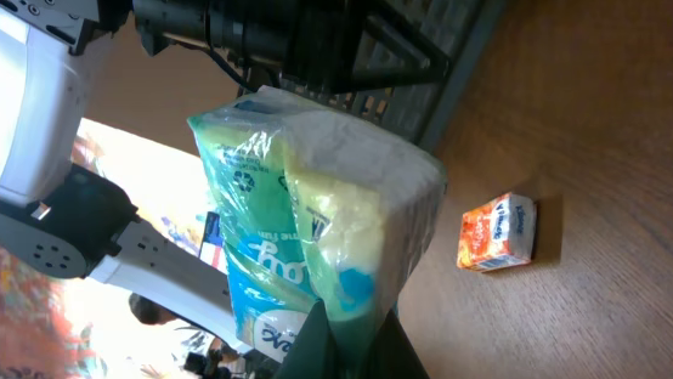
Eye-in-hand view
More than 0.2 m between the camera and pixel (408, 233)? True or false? false
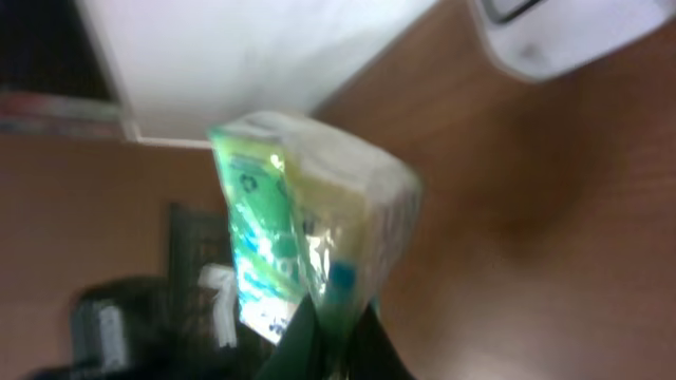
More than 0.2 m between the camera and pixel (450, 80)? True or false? true
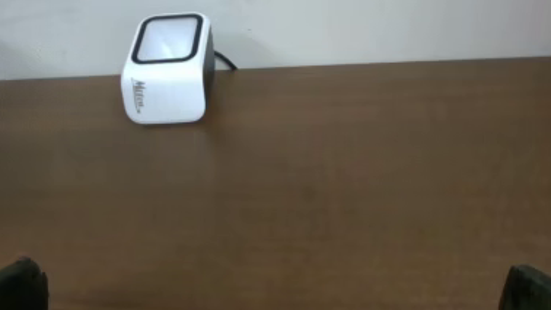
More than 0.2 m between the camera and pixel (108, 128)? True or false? true
